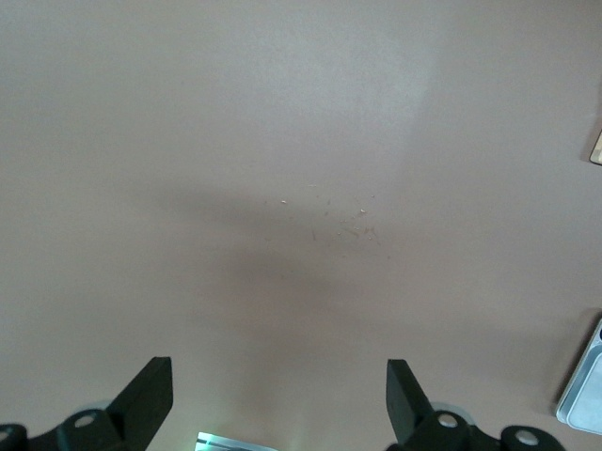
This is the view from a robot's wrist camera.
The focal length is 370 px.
Range to the surface at (251, 380)? Give it in centimeters. Answer: 60.7
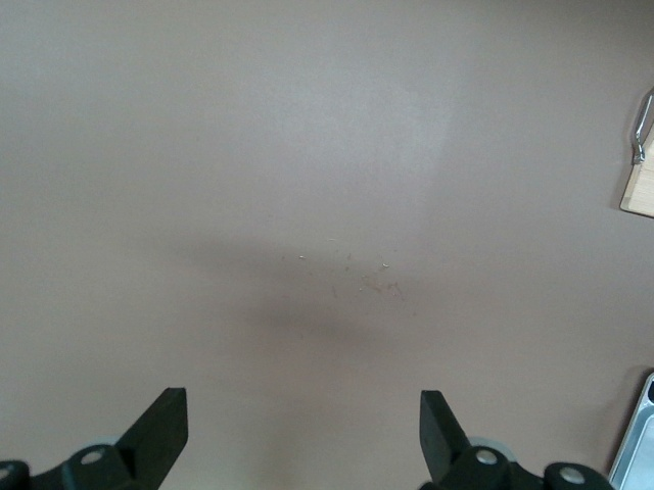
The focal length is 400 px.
Range to the surface at (530, 254)? Give it in centimeters. Answer: 54.1
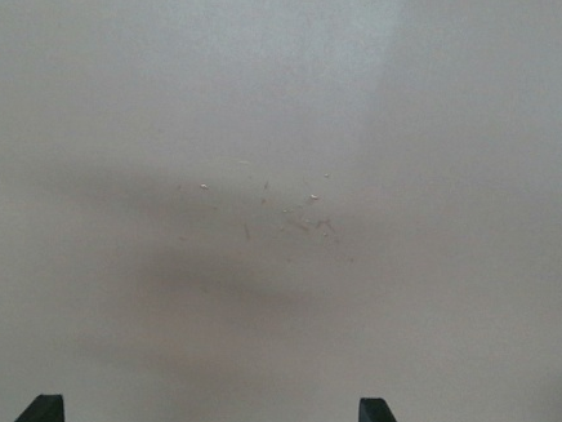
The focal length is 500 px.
Range to the surface at (282, 325)? Give it in centimeters. Answer: 56.2
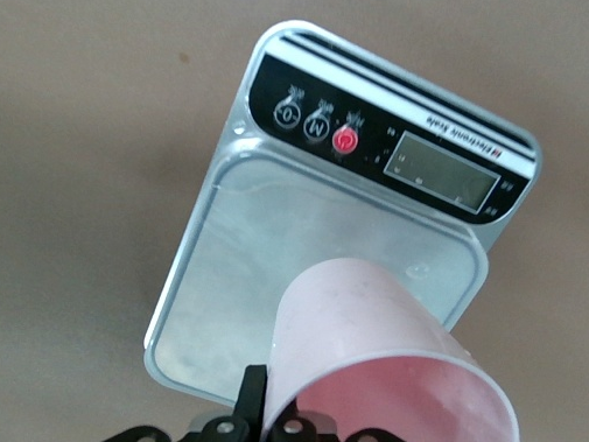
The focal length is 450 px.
Range to the surface at (465, 251)? Give it in centimeters. Answer: 22.1
